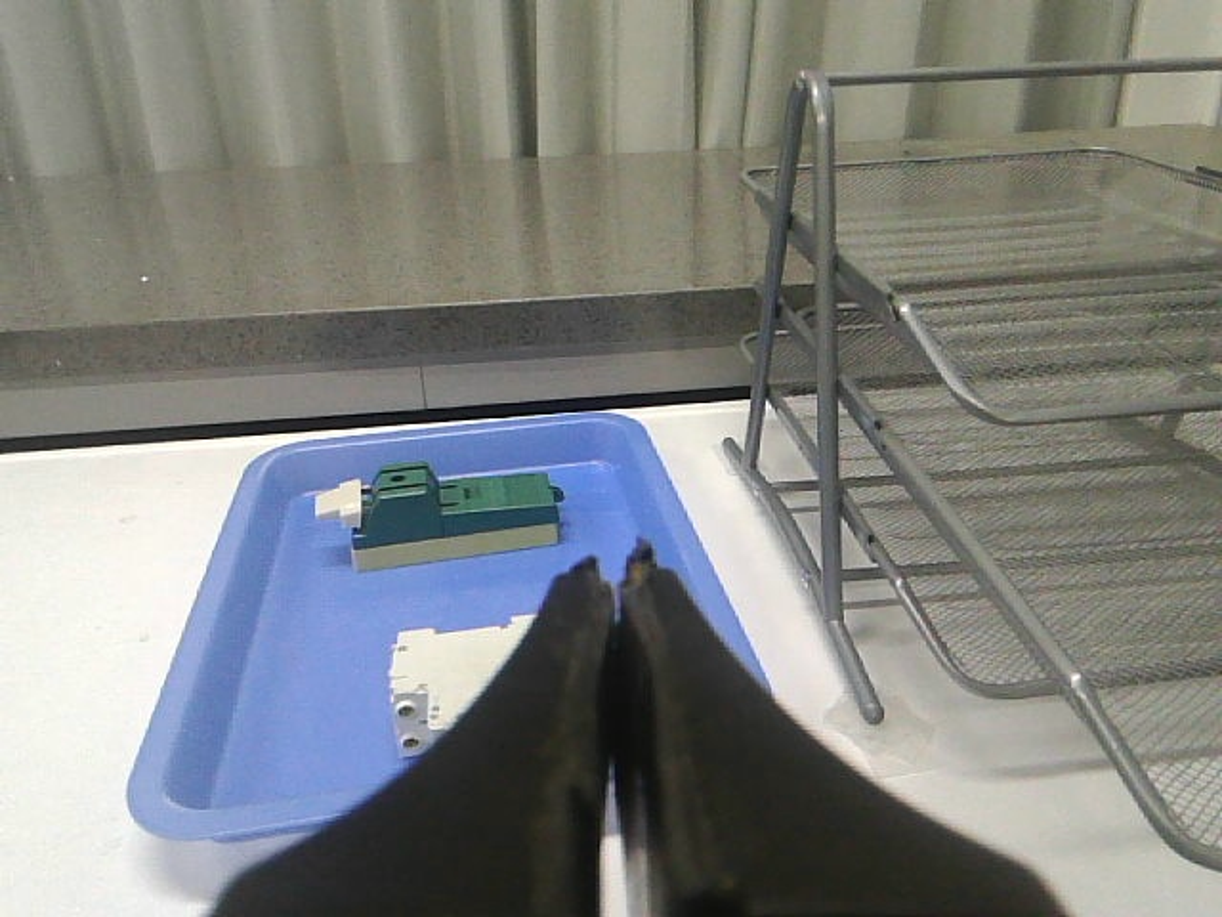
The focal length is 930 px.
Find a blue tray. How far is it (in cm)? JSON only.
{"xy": [270, 736], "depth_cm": 42.5}
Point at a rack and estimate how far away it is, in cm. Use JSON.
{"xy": [995, 386], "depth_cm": 37.0}
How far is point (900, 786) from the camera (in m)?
0.394
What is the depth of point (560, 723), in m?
0.082
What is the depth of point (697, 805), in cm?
6.8
